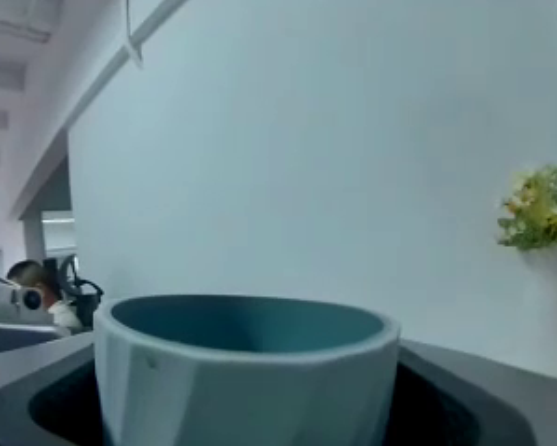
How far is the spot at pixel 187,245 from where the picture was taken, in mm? 951 mm
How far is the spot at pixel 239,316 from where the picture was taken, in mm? 108 mm
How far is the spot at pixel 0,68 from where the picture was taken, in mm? 2100 mm
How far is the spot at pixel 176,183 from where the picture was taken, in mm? 956 mm
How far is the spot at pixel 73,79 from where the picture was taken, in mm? 1386 mm
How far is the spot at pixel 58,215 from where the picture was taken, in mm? 4202 mm
